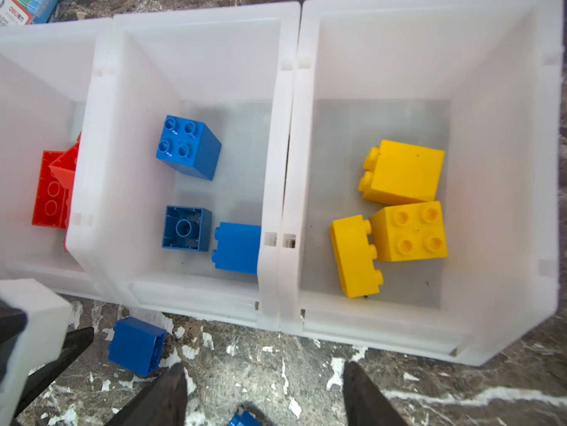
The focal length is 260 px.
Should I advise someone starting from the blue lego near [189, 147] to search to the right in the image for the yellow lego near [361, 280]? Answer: yes
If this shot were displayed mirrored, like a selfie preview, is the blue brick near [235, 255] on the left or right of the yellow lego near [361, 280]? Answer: right
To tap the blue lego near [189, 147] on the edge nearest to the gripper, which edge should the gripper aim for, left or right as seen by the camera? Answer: right
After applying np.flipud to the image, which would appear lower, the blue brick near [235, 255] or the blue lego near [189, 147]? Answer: the blue lego
